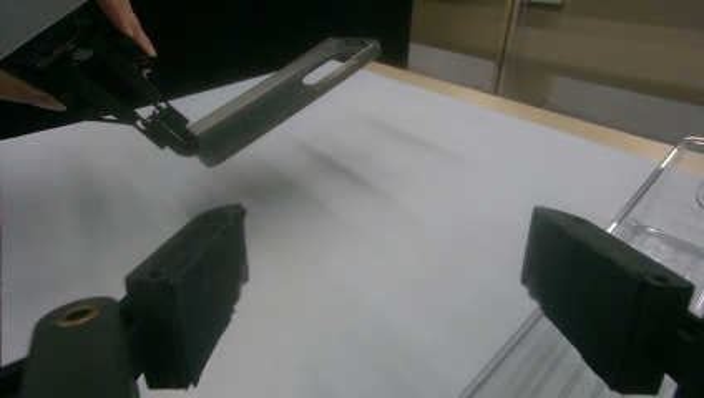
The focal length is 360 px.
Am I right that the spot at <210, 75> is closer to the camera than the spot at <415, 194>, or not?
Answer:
No
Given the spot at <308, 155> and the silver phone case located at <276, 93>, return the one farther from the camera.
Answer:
The spot at <308, 155>
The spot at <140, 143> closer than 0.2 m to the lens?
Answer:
No
